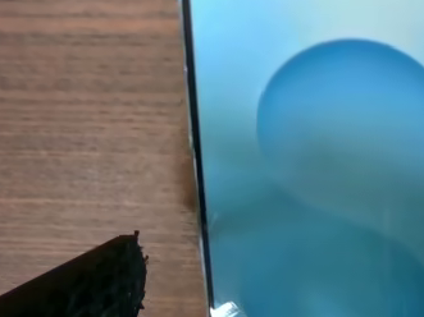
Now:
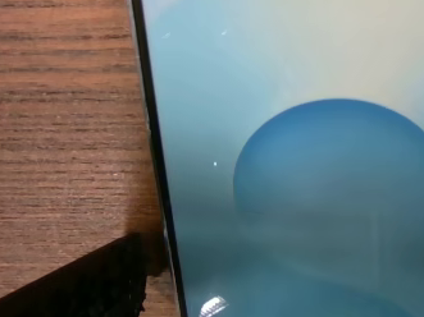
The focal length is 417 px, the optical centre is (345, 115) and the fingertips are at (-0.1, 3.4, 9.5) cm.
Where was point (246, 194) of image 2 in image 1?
[268, 130]
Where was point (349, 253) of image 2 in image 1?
[356, 193]
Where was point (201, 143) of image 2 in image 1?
[230, 79]
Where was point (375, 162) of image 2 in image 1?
[383, 104]
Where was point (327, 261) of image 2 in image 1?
[337, 200]
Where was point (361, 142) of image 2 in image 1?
[371, 83]
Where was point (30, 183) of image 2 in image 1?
[77, 122]
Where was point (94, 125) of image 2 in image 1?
[135, 68]
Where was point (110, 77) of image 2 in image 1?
[153, 23]
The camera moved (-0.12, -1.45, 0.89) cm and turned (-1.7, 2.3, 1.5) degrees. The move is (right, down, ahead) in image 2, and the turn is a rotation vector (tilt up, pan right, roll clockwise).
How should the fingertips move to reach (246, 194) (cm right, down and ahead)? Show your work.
Same point in image 1: (268, 130)
Lens distortion: small
Without the rotation = (268, 130) rotated by (1.7, -2.3, -1.5) degrees = (251, 120)
Disparity in y = 120 − 194 = -74 px
Pixels from centre = 120 − 115 = 5 px
Depth = (focal length × move down − pixels from centre × move ahead) / disparity = (417 × (-1.45) − 5 × 0.89) / (-74) = (-604.65 − 4.45) / (-74) = -609.1 / (-74) = 8.2 cm
Right of the camera = (x − centre x) × depth / focal length = (246 − 345) × 8.2 / 417 = -1.9 cm
Down from the camera = (y − centre y) × depth / focal length = (194 − 115) × 8.2 / 417 = 1.6 cm
Offset = (right, down, depth) − fingertips = (-1.9, 1.6, 8.2) − (-0.1, 3.4, 9.5) = (-1.8, -1.8, -1.3) cm
Would closing now pinch that exact spot? no
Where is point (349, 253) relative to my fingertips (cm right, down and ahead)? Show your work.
Same point in image 1: (356, 193)
Lens distortion: small
Without the rotation = (356, 193) rotated by (1.7, -2.3, -1.5) degrees = (341, 180)
Disparity in y = 180 − 253 = -73 px
Pixels from centre = 180 − 115 = 65 px
Depth = (focal length × move down − pixels from centre × move ahead) / disparity = (417 × (-1.45) − 65 × 0.89) / (-73) = (-604.65 − 57.85) / (-73) = -662.5 / (-73) = 9.1 cm
Right of the camera = (x − centre x) × depth / focal length = (349 − 345) × 9.1 / 417 = 0.1 cm
Down from the camera = (y − centre y) × depth / focal length = (253 − 115) × 9.1 / 417 = 3.0 cm
Offset = (right, down, depth) − fingertips = (0.1, 3.0, 9.1) − (-0.1, 3.4, 9.5) = (0.2, -0.4, -0.4) cm
Would closing now pinch that exact spot? yes
